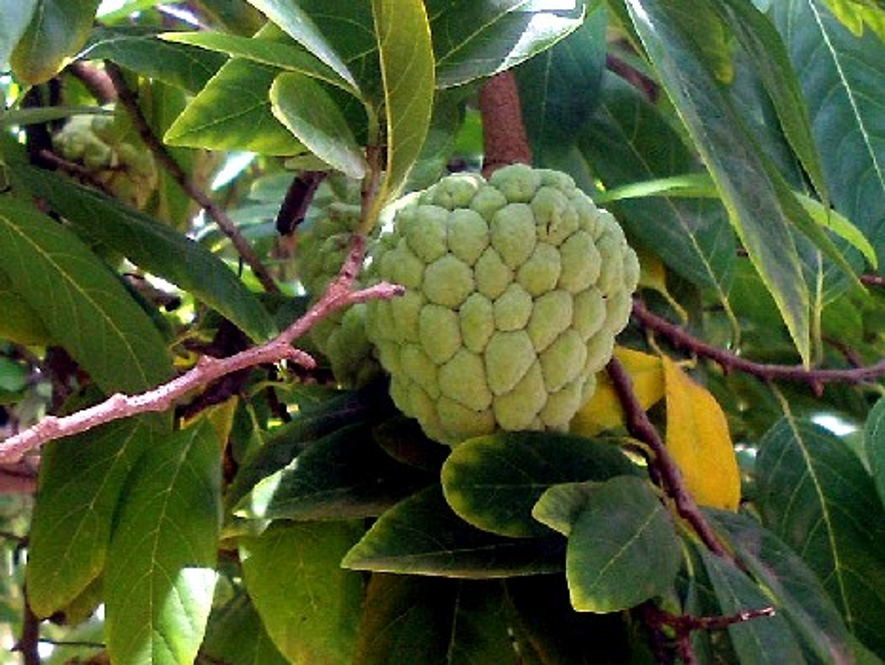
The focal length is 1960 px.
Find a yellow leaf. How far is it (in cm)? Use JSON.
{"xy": [699, 441], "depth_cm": 67.2}
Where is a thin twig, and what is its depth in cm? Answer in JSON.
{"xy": [187, 179], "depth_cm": 79.3}
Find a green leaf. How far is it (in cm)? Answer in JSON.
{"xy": [152, 247], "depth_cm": 66.8}
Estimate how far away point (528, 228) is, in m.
0.595
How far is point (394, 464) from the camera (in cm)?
63.8
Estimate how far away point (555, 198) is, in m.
0.601
